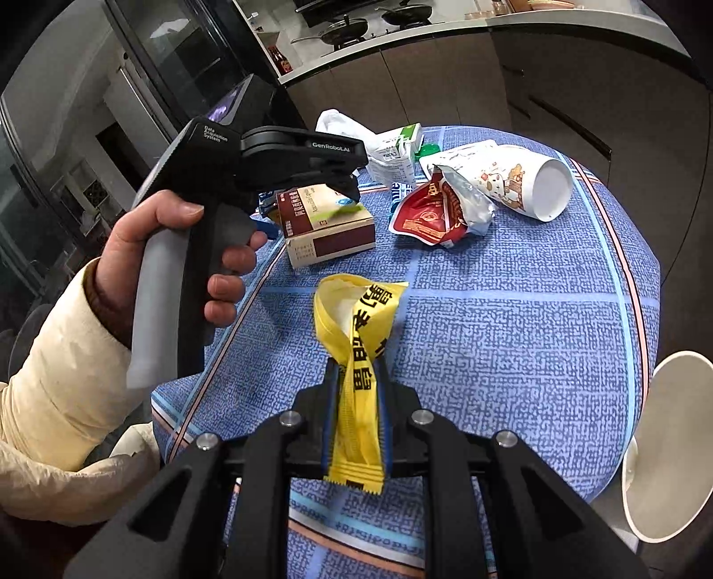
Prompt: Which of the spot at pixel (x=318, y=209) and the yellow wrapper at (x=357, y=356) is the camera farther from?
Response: My answer is the spot at pixel (x=318, y=209).

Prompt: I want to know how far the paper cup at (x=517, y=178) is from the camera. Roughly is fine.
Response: 7 in or so.

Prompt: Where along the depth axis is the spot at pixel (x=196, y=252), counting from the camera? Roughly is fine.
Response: That's 5 in.

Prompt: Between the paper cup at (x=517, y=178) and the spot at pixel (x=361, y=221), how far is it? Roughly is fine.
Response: About 5 in.

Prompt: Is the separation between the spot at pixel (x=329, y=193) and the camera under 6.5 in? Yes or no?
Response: no

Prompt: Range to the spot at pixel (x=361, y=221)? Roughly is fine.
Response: The spot at pixel (x=361, y=221) sits about 9 in away.

